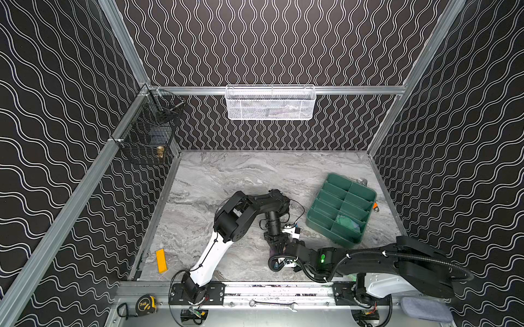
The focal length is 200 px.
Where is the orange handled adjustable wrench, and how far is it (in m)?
(375, 207), 0.979 m
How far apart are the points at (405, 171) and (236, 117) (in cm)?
83.0
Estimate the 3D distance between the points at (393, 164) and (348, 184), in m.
0.29
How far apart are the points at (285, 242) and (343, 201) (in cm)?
34.4
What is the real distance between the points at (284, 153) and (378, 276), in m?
0.79
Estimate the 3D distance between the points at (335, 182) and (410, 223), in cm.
37.1
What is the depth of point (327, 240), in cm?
90.7
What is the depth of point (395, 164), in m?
1.04
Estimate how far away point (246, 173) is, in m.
1.13
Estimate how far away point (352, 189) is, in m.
0.97
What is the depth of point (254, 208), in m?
0.59
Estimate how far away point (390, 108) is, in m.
1.03
